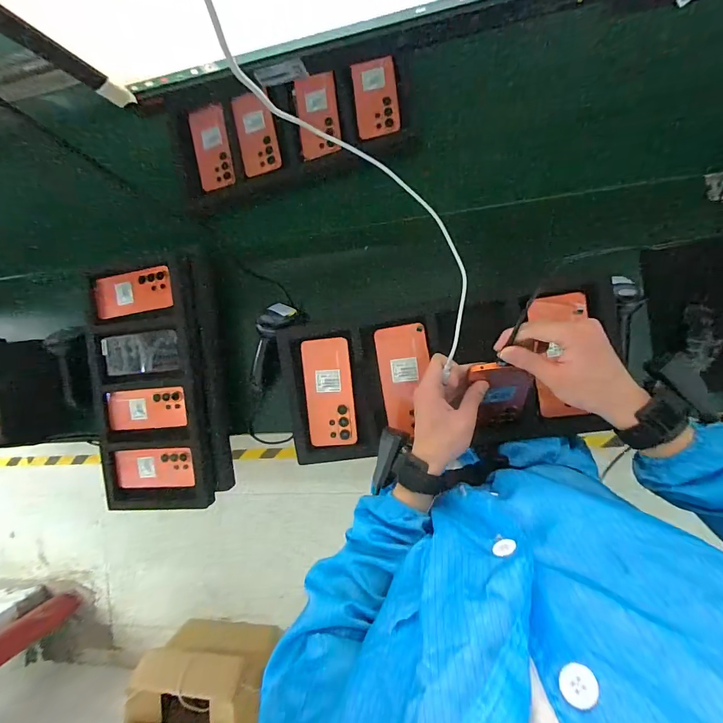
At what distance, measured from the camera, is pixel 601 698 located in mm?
195

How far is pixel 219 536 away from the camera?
6.567 ft

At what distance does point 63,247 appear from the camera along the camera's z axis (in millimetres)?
1344

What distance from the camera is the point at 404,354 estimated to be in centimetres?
58.5

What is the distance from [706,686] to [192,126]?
1.031 meters

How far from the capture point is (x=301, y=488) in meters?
2.200

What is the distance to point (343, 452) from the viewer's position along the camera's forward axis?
61.3cm

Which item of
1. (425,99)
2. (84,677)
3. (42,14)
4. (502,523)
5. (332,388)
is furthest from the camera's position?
(84,677)

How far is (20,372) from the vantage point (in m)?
0.873

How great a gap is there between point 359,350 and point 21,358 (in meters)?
0.831

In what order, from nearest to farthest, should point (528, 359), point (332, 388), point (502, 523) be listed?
1. point (502, 523)
2. point (528, 359)
3. point (332, 388)

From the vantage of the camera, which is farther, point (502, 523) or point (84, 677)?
point (84, 677)

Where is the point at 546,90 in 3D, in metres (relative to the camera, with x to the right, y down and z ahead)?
(0.304, -0.447, 0.614)

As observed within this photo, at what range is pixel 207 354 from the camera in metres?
0.750

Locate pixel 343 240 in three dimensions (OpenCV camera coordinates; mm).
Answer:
(-35, -233, 718)

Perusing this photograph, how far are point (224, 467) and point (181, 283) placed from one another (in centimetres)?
38.6

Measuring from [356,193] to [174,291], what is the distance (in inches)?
16.11

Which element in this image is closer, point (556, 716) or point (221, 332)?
point (556, 716)

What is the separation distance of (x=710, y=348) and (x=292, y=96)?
88.6 centimetres

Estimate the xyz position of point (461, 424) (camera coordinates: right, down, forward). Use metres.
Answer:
(0.112, 0.070, 0.415)

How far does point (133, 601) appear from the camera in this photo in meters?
1.760

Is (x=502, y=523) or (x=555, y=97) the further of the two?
(x=555, y=97)

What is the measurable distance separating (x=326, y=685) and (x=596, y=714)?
19.6 centimetres
